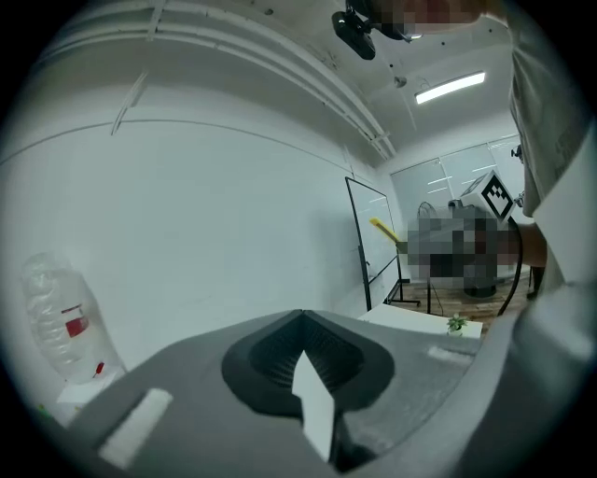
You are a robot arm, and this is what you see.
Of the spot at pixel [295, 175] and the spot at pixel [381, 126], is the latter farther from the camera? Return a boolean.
True
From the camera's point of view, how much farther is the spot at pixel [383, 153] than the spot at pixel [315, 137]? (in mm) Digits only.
770
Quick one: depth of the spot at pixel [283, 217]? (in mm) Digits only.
972
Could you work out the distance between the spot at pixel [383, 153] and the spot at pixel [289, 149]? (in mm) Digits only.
2190
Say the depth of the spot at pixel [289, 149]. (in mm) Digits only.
1120
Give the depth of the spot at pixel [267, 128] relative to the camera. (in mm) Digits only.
996
